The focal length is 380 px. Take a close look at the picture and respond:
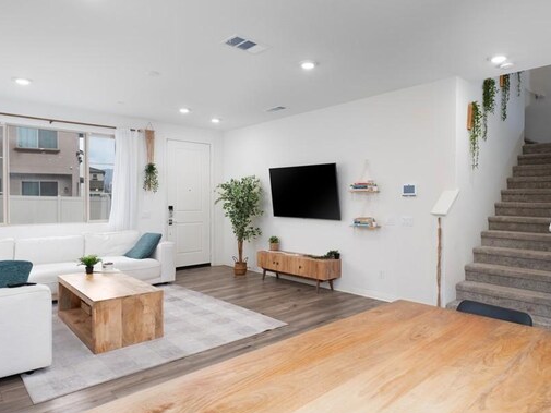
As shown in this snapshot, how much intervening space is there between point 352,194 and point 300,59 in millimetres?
2240

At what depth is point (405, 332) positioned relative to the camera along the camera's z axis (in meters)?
1.54

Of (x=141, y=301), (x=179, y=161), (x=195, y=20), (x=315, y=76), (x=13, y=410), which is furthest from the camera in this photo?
(x=179, y=161)

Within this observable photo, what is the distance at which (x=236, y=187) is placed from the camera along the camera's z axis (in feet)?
22.1

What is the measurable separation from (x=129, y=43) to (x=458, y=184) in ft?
12.3

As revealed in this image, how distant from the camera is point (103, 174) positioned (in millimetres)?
6535

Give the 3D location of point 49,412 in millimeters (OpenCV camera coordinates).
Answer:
(-1430, 1308, 2459)

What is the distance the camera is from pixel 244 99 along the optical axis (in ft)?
17.5

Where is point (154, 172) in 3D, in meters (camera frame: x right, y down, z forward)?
(-2.11, -0.59, 6.71)

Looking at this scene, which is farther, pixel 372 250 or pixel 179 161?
pixel 179 161

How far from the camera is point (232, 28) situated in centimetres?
310

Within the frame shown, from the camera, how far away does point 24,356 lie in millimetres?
2899

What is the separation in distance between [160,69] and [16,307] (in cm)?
265

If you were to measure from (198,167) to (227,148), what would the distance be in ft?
2.38

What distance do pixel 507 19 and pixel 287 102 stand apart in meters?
3.10

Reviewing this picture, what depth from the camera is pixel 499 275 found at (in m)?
4.21

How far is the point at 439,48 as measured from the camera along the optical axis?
3.42 meters

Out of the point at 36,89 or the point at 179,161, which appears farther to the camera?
the point at 179,161

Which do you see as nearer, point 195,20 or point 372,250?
point 195,20

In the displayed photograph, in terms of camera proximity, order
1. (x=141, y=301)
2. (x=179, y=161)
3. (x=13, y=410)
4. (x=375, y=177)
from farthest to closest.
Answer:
(x=179, y=161), (x=375, y=177), (x=141, y=301), (x=13, y=410)

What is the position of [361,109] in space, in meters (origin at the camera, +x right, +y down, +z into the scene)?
(1.20, -1.35, 5.21)

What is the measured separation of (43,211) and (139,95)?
2454 mm

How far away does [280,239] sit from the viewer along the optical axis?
6.58 meters
